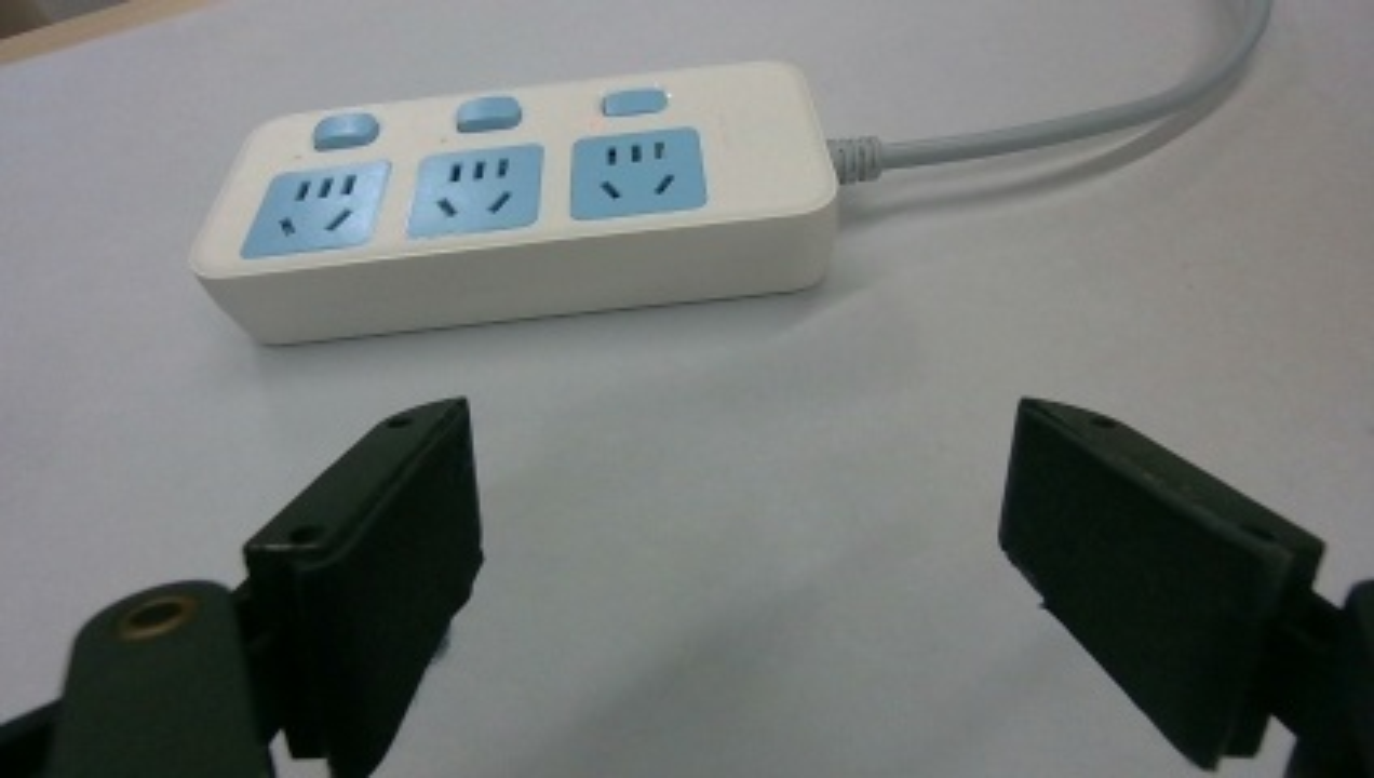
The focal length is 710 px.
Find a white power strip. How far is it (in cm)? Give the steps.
Pixel: (614, 192)
Opposite edges: (202, 236), (831, 170)
Span in the image = √((831 - 202)² + (236 - 170)²) = 632 px
Physical span ≈ 16.3 cm
Distance from the camera = focal length · physical span / span in the image = 710 · 16.3 / 632 = 18.3 cm
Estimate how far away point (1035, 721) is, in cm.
13.0
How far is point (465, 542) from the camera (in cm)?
9.2
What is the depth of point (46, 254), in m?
0.228
